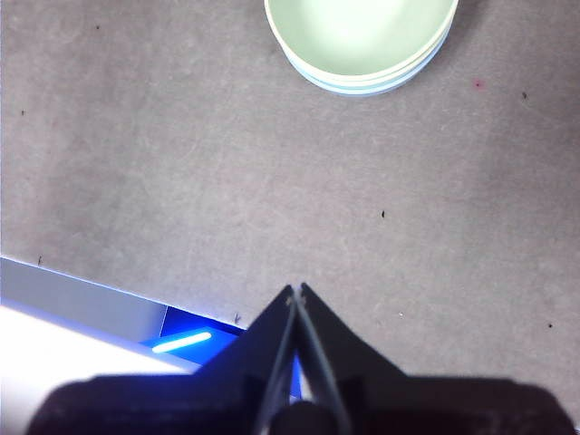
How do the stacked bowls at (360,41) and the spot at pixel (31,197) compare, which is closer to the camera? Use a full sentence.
When the stacked bowls at (360,41) and the spot at pixel (31,197) are compared by distance to the camera, the closer is the stacked bowls at (360,41).
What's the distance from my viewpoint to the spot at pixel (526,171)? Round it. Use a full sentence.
In this image, the depth of the spot at pixel (526,171) is roughly 13 in.
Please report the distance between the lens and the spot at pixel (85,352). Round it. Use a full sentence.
In camera coordinates, the spot at pixel (85,352) has a depth of 15 in.
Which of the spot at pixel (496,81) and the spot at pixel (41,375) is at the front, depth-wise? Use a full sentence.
In the comparison between the spot at pixel (496,81) and the spot at pixel (41,375), the closer to the camera is the spot at pixel (496,81).
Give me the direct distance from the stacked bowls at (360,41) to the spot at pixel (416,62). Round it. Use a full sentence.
Between the stacked bowls at (360,41) and the spot at pixel (416,62), the distance is 3 in.
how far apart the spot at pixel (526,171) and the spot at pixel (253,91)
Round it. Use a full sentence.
The distance of the spot at pixel (526,171) from the spot at pixel (253,91) is about 10 in.
